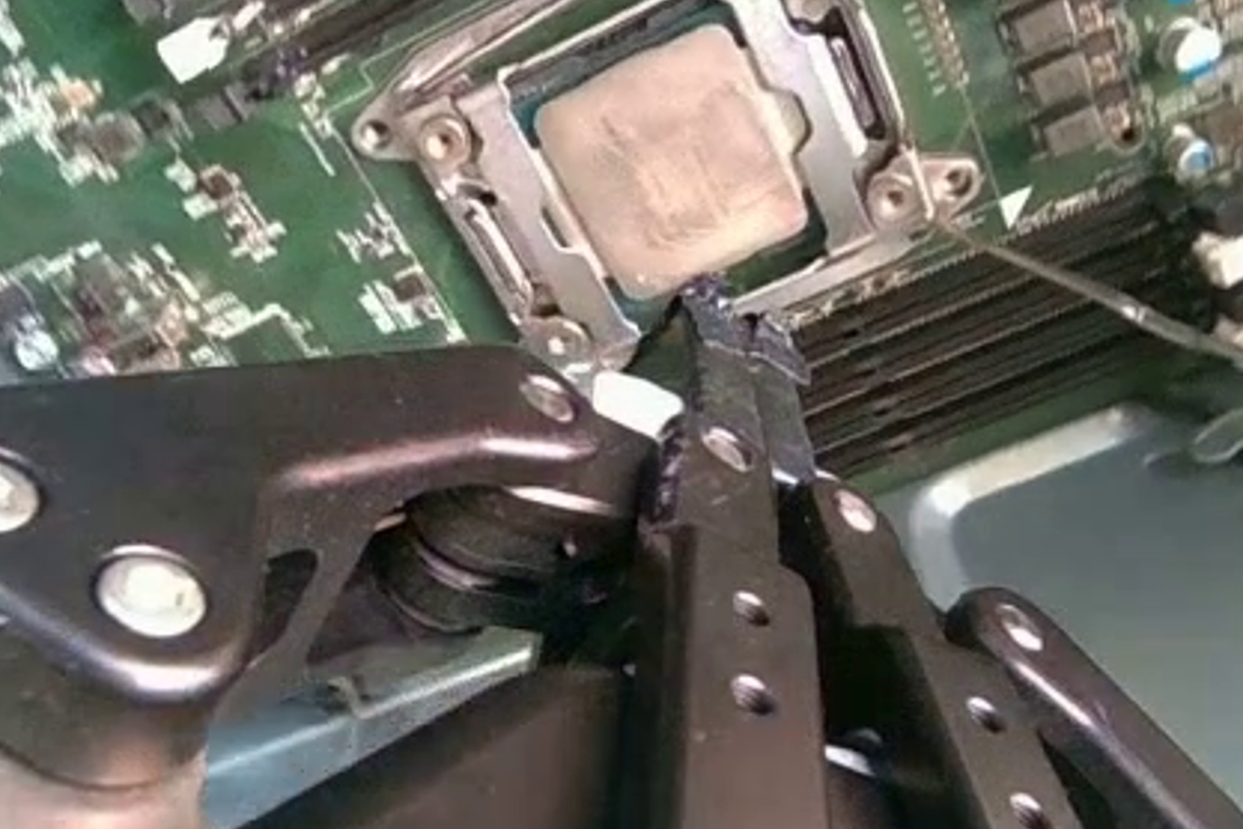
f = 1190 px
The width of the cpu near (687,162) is 4 cm.
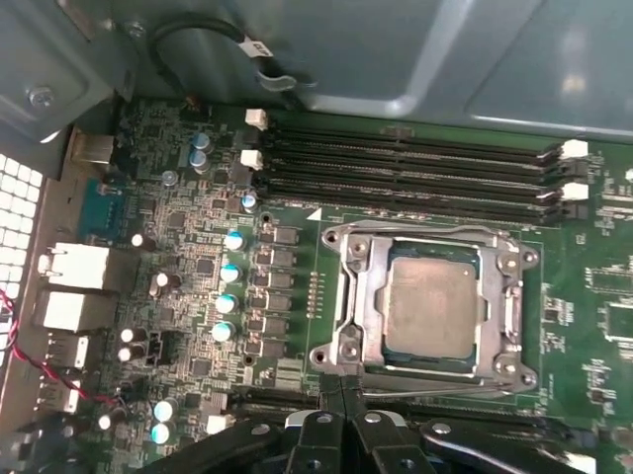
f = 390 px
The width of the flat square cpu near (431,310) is 4 cm.
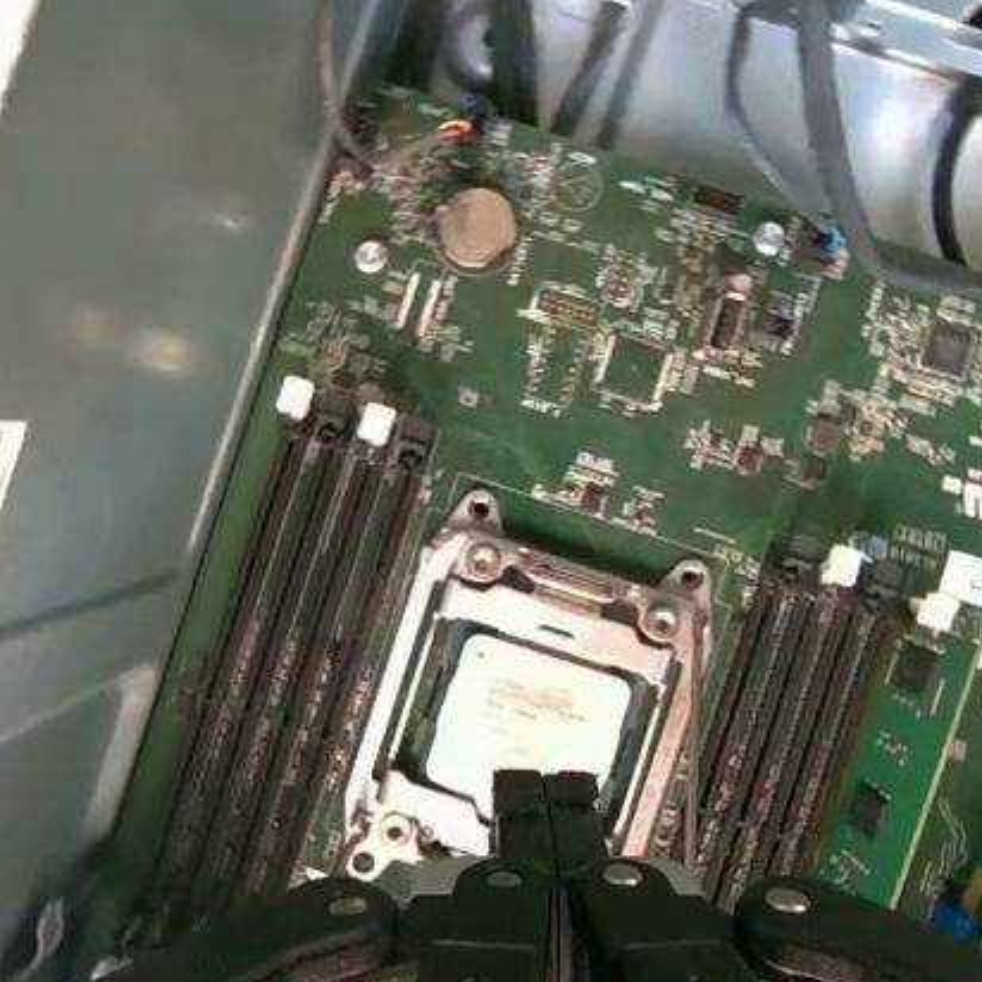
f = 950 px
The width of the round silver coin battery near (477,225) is 2 cm.
